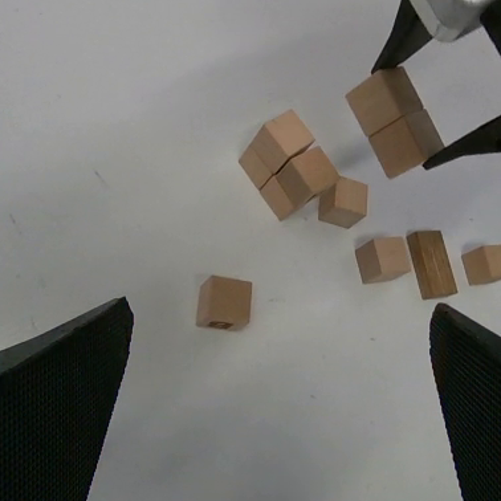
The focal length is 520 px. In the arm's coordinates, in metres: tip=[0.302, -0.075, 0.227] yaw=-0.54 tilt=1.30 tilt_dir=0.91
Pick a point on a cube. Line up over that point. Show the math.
Cube: pixel (224, 309)
Spot straight below the gripper: (156, 393)
Error right in the image ≈ 0.035 m
Error up in the image ≈ 0.055 m
Image right, in the arm's axes = (cos(yaw), sin(yaw)) = (cos(-0.54), sin(-0.54)) = (0.858, -0.514)
Image up, in the arm's axes = (-sin(yaw), cos(yaw)) = (0.514, 0.858)
Move = error right × image right + error up × image up = 0.035 × (0.858, -0.514) + 0.055 × (0.514, 0.858) = (0.058, 0.029) m
Target = tip + move = (0.302, -0.075) + (0.058, 0.029) = (0.360, -0.046) m
Distance to move = √(0.058² + 0.029²) = 0.065 m
Lined up already (within 0.02 m)? 0.065 ≥ 0.02, so no
